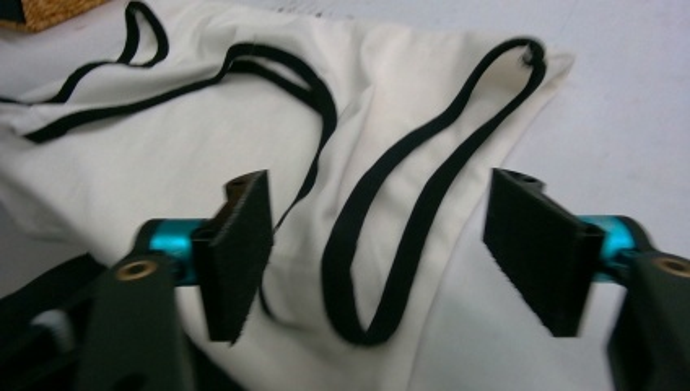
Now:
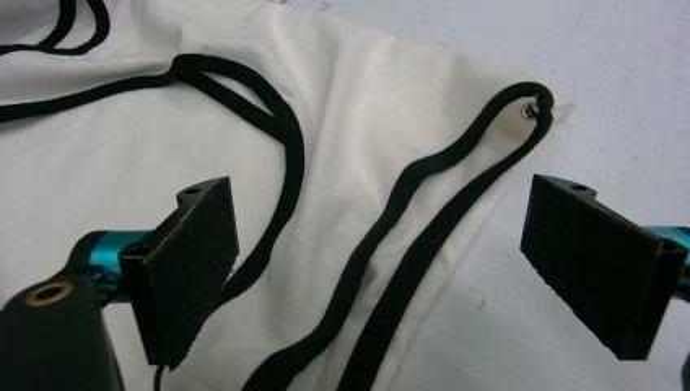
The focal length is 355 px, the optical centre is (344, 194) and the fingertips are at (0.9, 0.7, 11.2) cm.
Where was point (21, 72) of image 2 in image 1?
[110, 81]
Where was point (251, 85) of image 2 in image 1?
[291, 65]
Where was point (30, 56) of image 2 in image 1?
[115, 68]
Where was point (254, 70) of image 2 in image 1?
[294, 55]
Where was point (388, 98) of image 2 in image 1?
[406, 75]
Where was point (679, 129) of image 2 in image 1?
[675, 76]
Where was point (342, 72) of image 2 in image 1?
[367, 57]
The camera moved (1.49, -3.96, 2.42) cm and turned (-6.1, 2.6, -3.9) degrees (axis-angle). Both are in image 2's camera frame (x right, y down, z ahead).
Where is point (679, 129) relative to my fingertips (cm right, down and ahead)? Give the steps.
Same point in image 1: (675, 76)
Lens distortion: small
Without the rotation = (675, 76) rotated by (6.1, -2.6, 3.9) degrees = (666, 61)
Disparity in y = 61 - 129 = -68 px
Pixels from centre = 61 - 194 = -133 px
Depth = (focal length * move down - pixels from centre * move ahead) / disparity = (355 * (-3.96) - (-133) * 2.42) / (-68) = (-1405.8 - (-321.86)) / (-68) = -1083.94 / (-68) = 15.9 cm
Right of the camera = (x - centre x) * depth / focal length = (679 - 344) * 15.9 / 355 = 15.0 cm
Down from the camera = (y - centre y) * depth / focal length = (129 - 194) * 15.9 / 355 = -2.9 cm
Offset = (right, down, depth) - fingertips = (15.0, -2.9, 15.9) - (0.9, 0.7, 11.2) = (14.1, -3.6, 4.7) cm
Between the fingers? no
